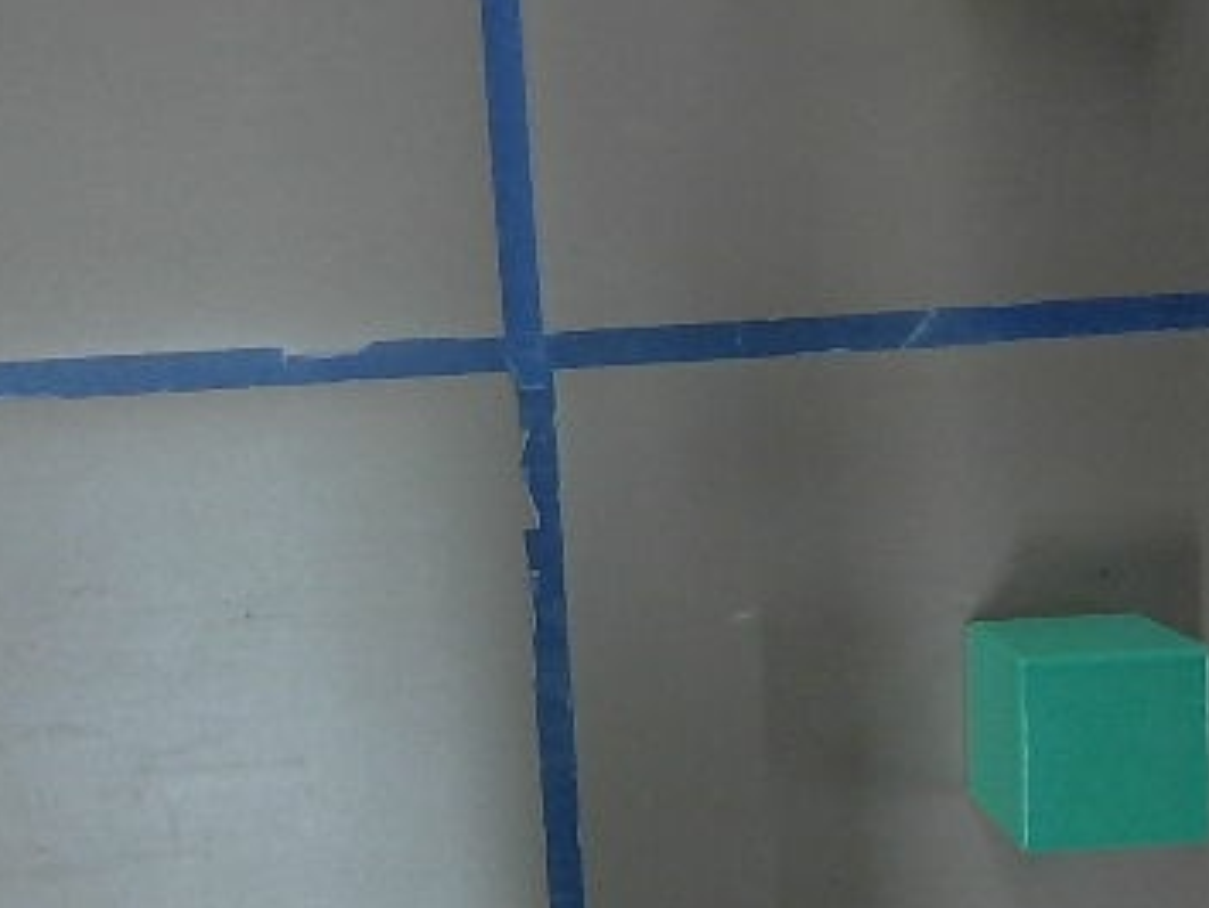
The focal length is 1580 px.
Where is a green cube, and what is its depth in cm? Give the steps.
Pixel: (1091, 708)
Opposite edges: (1091, 616), (1091, 848)
Apparent size = 848 - 616 = 232 px
Physical size ≈ 6.1 cm
Depth = focal length × physical size / apparent size = 1580 × 6.1 / 232 = 41.5 cm
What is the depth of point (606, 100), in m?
0.41
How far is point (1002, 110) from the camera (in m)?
0.41
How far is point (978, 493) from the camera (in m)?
0.43
